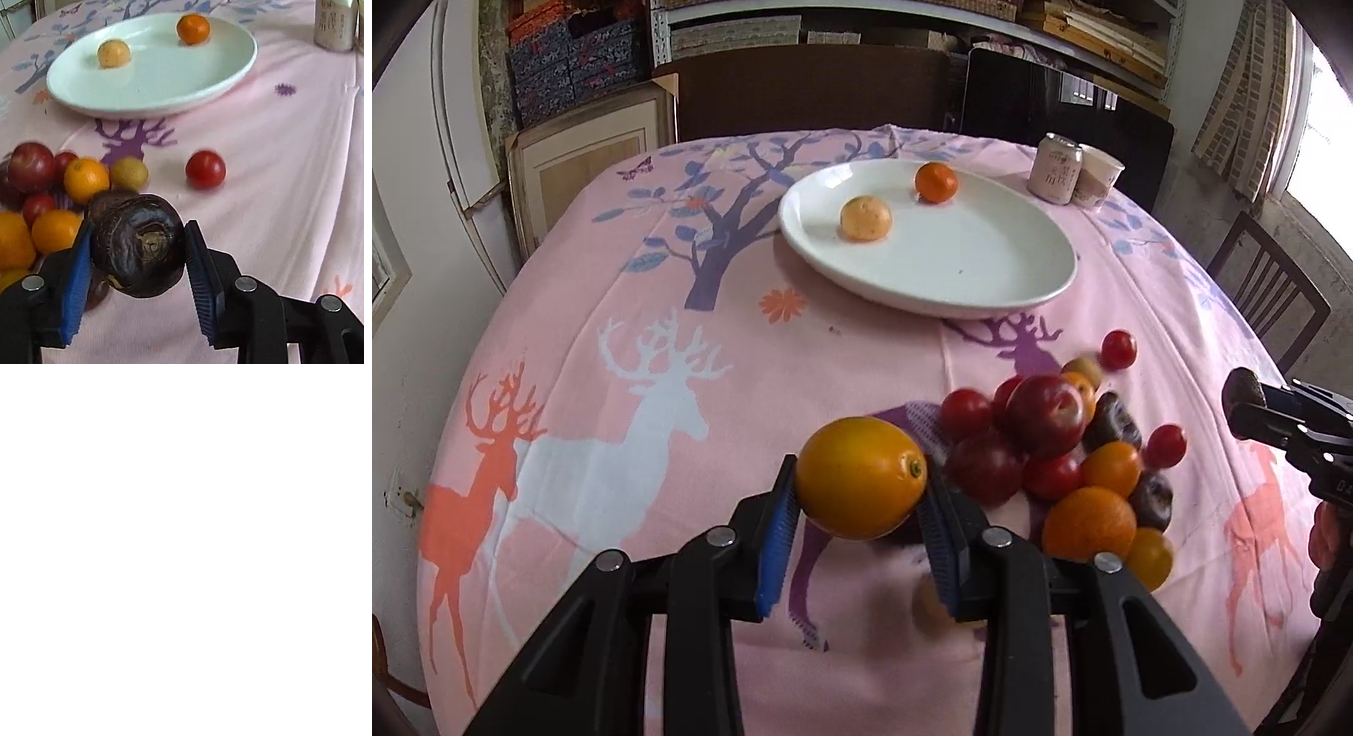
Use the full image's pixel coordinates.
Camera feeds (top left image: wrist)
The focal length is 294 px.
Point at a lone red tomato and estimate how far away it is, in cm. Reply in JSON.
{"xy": [206, 169], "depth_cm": 20.7}
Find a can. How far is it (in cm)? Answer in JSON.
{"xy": [335, 21], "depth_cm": 29.7}
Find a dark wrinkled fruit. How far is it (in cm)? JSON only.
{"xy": [139, 245], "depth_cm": 10.4}
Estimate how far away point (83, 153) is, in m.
0.277
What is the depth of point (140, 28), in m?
0.424
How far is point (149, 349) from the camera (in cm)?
14.4
